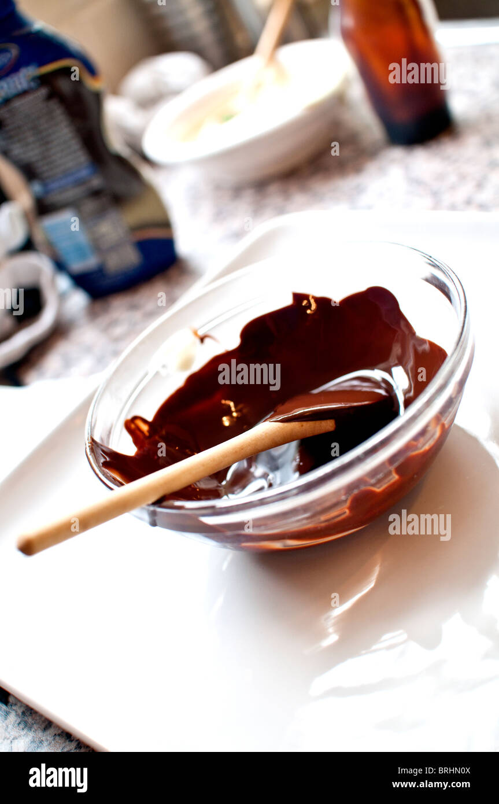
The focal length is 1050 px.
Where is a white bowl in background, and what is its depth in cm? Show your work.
Position in the image: (271, 130)
Edges: (150, 159), (344, 80)
Apparent size = √((344 - 150)² + (159 - 80)²) = 209 px
True size ≈ 16.4 cm
Depth = focal length × true size / apparent size = 1050 × 16.4 / 209 = 82.4 cm
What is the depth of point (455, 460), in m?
0.443
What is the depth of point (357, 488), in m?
0.397
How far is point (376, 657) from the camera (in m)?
0.395
